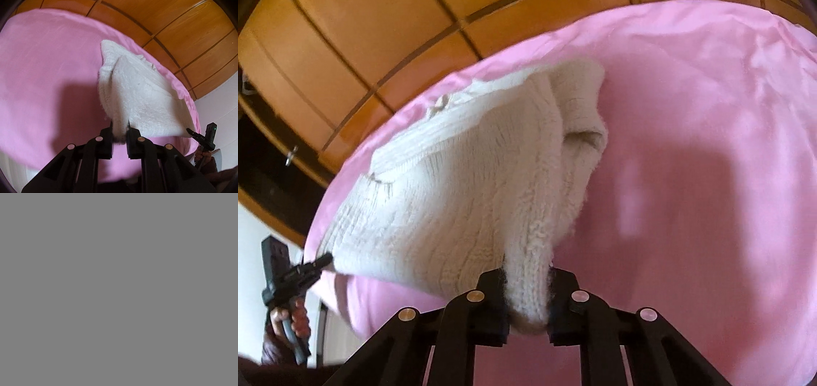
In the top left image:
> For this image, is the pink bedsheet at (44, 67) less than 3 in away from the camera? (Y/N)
N
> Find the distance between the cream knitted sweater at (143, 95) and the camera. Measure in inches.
9.5 in
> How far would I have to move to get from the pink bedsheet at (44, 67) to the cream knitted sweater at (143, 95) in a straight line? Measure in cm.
24.2 cm
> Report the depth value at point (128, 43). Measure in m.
0.416 m
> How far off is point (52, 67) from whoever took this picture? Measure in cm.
13.7 cm
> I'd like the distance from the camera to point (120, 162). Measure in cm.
13.8 cm
